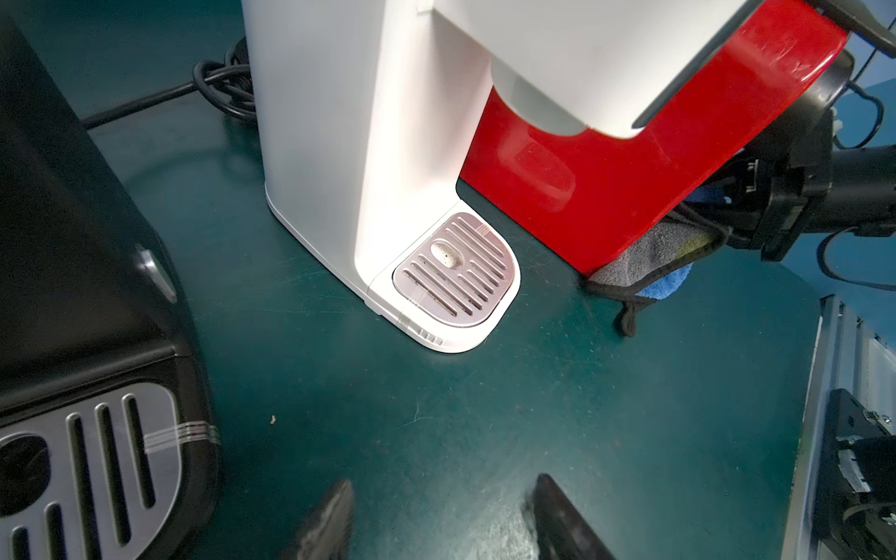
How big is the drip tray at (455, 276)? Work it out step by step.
Actual size ≈ 6.6 cm
Opposite edges: (426, 240), (493, 310)
Size in the image = √((493 − 426)² + (310 − 240)²) = 97 px
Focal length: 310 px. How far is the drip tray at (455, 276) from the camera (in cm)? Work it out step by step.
Depth = focal length × actual size / size in the image = 310 × 6.6 / 97 = 21.1 cm
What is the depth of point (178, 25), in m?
0.271
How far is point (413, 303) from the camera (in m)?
0.202
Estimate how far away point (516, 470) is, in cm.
19.4
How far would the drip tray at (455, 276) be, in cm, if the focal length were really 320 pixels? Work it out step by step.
Depth = focal length × actual size / size in the image = 320 × 6.6 / 97 = 21.8 cm
